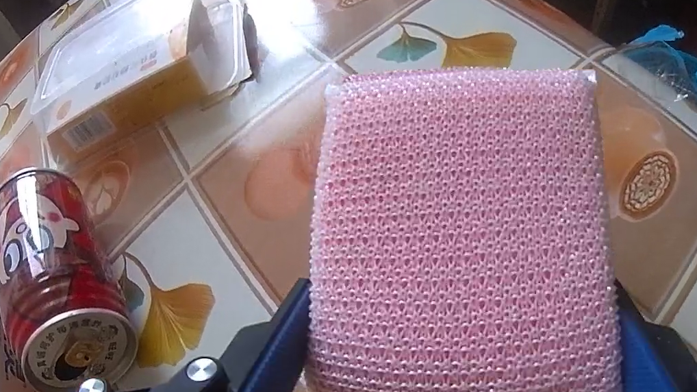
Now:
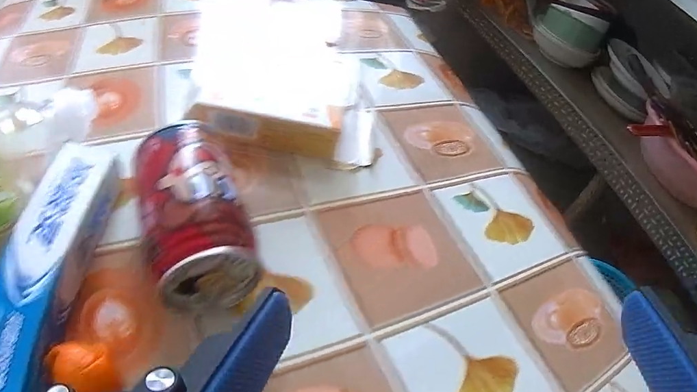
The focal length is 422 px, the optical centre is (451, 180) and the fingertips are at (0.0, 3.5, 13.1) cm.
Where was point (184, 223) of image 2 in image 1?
[9, 311]
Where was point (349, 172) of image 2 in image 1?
[230, 98]
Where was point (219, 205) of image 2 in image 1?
[25, 273]
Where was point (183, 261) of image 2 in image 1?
[23, 354]
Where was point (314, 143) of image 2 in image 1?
[174, 90]
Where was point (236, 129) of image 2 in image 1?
[95, 133]
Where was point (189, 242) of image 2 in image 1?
[18, 331]
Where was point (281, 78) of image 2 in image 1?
[118, 46]
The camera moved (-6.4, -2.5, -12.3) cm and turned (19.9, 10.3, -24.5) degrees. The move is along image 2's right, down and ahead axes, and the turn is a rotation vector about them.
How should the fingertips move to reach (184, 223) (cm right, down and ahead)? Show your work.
Match in image 1: (9, 311)
Lens distortion: too large to triangulate
Estimated depth ≈ 16.6 cm
Right of the camera ≈ -12.3 cm
Down from the camera ≈ 2.0 cm
Offset = (right, down, depth) - fingertips = (-12.3, 2.0, 16.6) - (0.0, 3.5, 13.1) = (-12.3, -1.5, 3.5) cm
Between the fingers? no
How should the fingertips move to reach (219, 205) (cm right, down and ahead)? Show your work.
Match in image 1: (25, 273)
Lens distortion: too large to triangulate
Estimated depth ≈ 18.3 cm
Right of the camera ≈ -11.3 cm
Down from the camera ≈ 1.2 cm
Offset = (right, down, depth) - fingertips = (-11.3, 1.2, 18.3) - (0.0, 3.5, 13.1) = (-11.3, -2.3, 5.2) cm
Between the fingers? no
